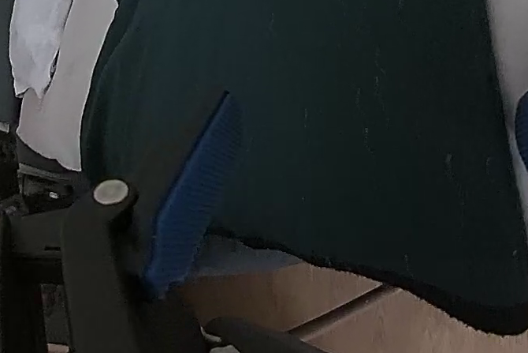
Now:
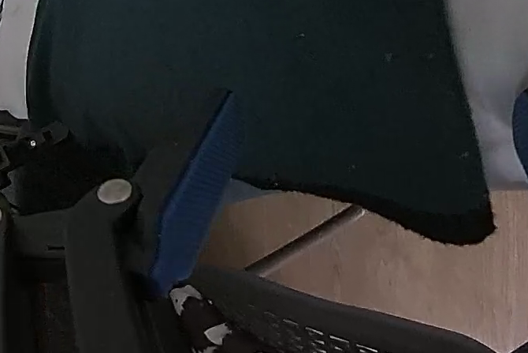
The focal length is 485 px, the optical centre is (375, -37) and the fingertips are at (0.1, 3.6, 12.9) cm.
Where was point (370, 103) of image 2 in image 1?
[434, 198]
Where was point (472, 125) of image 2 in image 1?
[523, 224]
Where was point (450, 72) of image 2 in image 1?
[508, 176]
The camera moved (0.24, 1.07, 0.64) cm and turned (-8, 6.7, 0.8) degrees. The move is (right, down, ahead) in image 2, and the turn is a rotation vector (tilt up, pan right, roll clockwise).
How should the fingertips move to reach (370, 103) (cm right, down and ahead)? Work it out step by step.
In image 1: (434, 198)
Lens distortion: too large to triangulate
Depth by eye ≈ 14.1 cm
Right of the camera = (x - centre x) * depth / focal length = (370 - 375) * 14.1 / 485 = -0.1 cm
Down from the camera = (y - centre y) * depth / focal length = (103 - (-37)) * 14.1 / 485 = 4.1 cm
Offset = (right, down, depth) - fingertips = (-0.1, 4.1, 14.1) - (0.1, 3.6, 12.9) = (-0.2, 0.5, 1.2) cm
If I closed now, would that point be between the fingertips? maybe
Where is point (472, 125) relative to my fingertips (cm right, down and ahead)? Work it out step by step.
In image 1: (523, 224)
Lens distortion: too large to triangulate
Depth by eye ≈ 12.0 cm
Right of the camera ≈ 2.5 cm
Down from the camera ≈ 4.2 cm
Offset = (right, down, depth) - fingertips = (2.5, 4.2, 12.0) - (0.1, 3.6, 12.9) = (2.4, 0.6, -0.9) cm
If I closed now, would that point be between the fingertips? maybe
